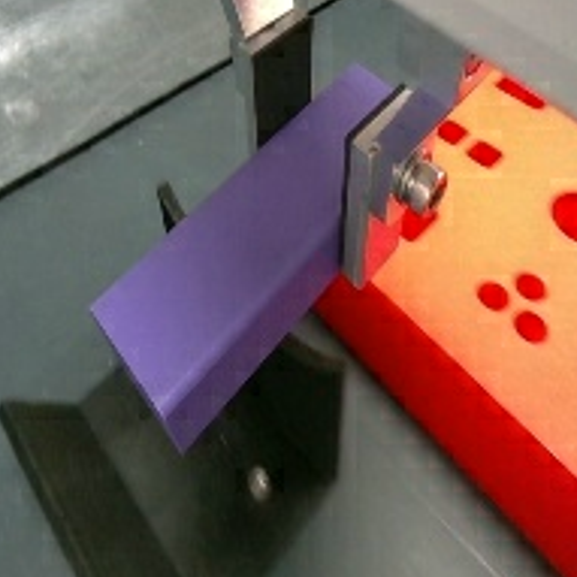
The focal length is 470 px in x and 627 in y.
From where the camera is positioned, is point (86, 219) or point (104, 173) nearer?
point (86, 219)

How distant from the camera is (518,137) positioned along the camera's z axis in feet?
0.959

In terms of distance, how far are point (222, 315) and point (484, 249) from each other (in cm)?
16.8

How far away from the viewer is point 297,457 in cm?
23.2

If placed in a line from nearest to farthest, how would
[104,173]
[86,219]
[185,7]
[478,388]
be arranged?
[478,388], [86,219], [104,173], [185,7]

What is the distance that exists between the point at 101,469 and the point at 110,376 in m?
0.046

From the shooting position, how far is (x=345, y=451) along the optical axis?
240mm

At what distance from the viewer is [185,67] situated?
42.5 centimetres

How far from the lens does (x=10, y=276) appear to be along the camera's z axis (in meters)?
0.314

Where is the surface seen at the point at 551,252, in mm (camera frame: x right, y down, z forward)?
(136, -14, 239)

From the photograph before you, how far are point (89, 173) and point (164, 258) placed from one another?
27.0 centimetres

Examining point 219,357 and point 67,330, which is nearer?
point 219,357

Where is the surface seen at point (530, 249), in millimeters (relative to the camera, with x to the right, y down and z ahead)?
(125, -15, 241)

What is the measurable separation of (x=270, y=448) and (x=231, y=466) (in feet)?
0.066

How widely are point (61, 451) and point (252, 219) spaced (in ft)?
0.463

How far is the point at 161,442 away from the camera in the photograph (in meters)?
0.238

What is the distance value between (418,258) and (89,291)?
205 mm

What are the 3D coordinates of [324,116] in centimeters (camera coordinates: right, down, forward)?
(1.2, -4.3, 15.6)

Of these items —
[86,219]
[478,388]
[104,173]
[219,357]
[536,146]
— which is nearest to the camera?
[219,357]

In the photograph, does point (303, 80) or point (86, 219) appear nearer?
point (303, 80)

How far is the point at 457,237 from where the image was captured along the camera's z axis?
0.247 m

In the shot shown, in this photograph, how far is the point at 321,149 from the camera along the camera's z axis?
0.149m

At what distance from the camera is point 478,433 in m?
0.212
